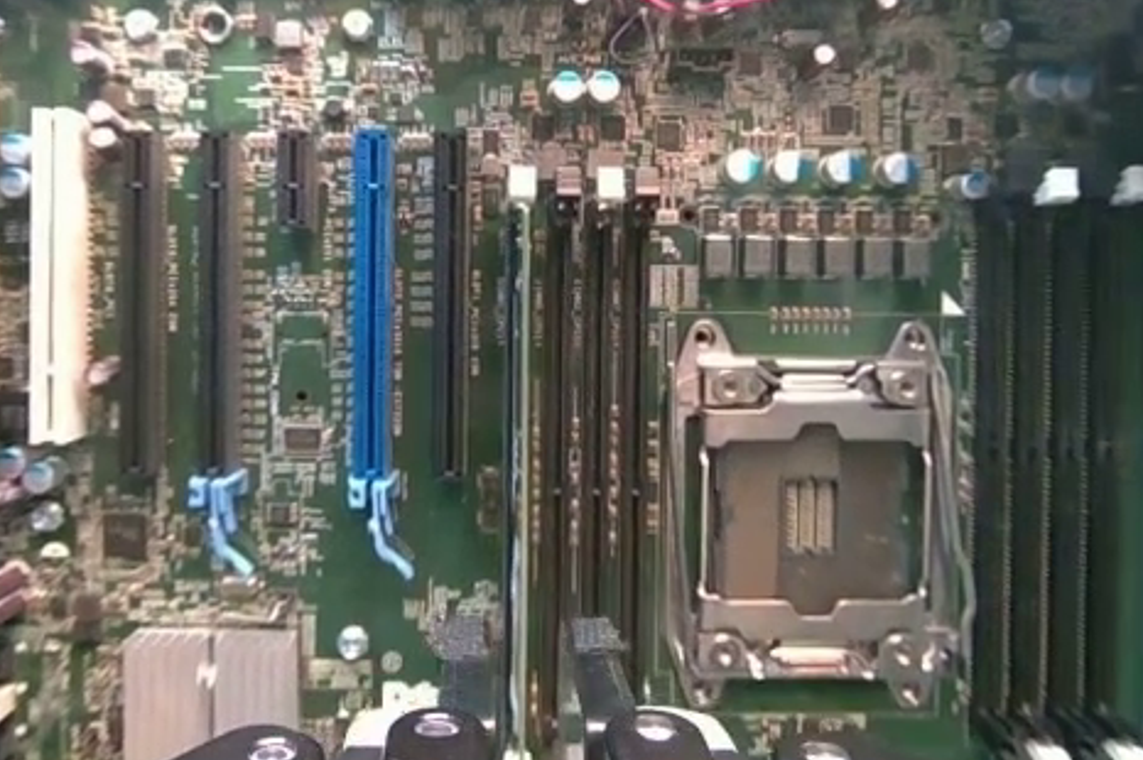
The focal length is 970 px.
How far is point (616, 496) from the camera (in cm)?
25.9
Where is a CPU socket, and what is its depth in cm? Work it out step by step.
Position in the image: (813, 513)
Edges: (811, 676), (815, 358)
Span in pixels = sqrt((815 - 811)^2 + (676 - 358)^2) = 318 px
True span ≈ 8.5 cm
Distance = focal length * true span / span in pixels = 970 * 8.5 / 318 = 25.9 cm
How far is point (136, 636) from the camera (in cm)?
25.5
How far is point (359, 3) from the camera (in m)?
0.263
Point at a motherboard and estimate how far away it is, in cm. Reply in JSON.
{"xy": [410, 329], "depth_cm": 26.2}
